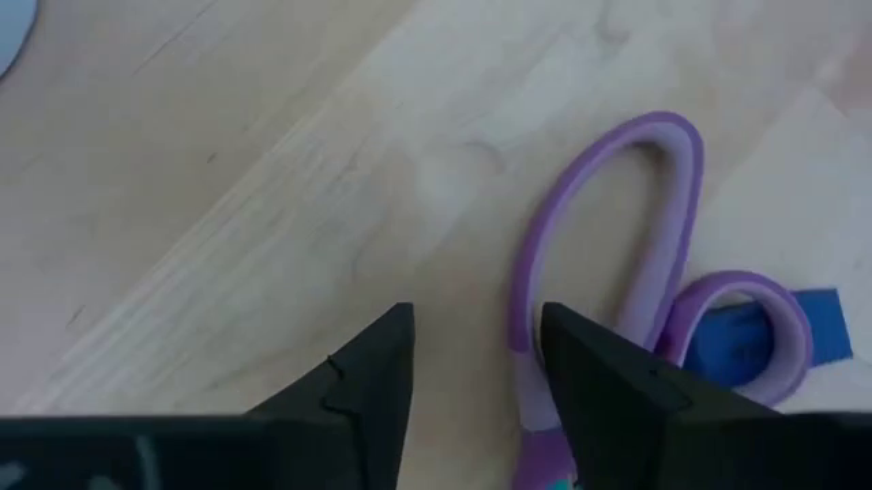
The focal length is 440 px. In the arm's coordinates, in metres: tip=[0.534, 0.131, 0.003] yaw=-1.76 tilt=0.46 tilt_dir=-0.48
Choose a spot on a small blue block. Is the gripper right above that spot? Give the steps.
Small blue block: pixel (737, 345)
Where the gripper would land: (480, 326)
Offset right in the image ~ 0.063 m
Offset up in the image ~ -0.004 m
Image right, in the arm's axes = (cos(yaw), sin(yaw)) = (cos(-1.76), sin(-1.76)) = (-0.188, -0.982)
Image up, in the arm's axes = (-sin(yaw), cos(yaw)) = (0.982, -0.188)
Move = offset right * image right + offset up * image up = 0.063 * (-0.188, -0.982) + (-0.004) * (0.982, -0.188) = (-0.016, -0.061) m
Goal = tip + move = (0.534, 0.131) + (-0.016, -0.061) = (0.518, 0.070) m
Distance to move = sqrt((-0.016)**2 + (-0.061)**2) = 0.063 m
Lined up (within 0.02 m)? 0.063 >= 0.02, so no
